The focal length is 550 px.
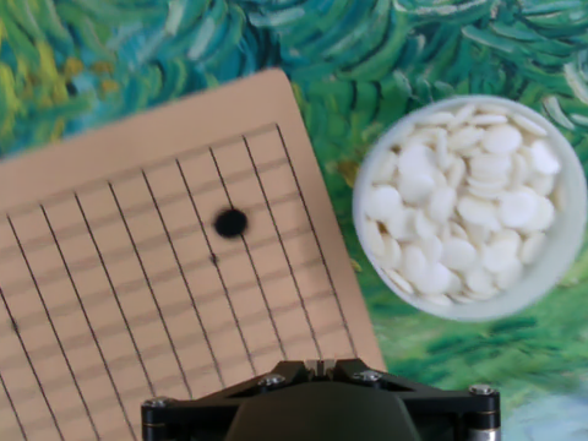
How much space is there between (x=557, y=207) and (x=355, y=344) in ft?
0.512

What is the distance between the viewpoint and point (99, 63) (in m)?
0.356

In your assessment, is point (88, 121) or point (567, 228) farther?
point (88, 121)

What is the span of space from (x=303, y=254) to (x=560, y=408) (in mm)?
211

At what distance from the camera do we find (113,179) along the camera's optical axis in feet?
1.194

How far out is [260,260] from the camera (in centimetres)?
36.8

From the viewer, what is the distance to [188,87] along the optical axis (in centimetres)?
35.7

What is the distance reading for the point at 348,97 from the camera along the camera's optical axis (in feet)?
1.166

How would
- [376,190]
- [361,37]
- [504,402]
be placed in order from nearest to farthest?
[376,190], [361,37], [504,402]

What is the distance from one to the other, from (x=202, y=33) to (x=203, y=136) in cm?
6.3

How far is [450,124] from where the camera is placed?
31.4cm

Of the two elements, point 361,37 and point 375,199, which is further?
point 361,37

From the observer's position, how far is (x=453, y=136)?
0.313 meters

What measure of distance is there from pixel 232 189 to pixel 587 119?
9.35 inches

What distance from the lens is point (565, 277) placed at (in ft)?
1.203

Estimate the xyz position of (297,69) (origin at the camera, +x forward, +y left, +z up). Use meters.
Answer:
(0.354, -0.002, 0.096)

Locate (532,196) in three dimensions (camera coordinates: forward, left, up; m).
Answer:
(0.316, -0.139, 0.014)

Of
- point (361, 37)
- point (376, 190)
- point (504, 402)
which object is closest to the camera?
point (376, 190)

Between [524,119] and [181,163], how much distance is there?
8.30 inches

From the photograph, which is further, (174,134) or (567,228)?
(174,134)

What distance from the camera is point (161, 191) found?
1.195ft

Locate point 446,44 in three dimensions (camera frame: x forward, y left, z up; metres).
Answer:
(0.351, -0.097, 0.112)

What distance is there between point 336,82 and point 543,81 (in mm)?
134
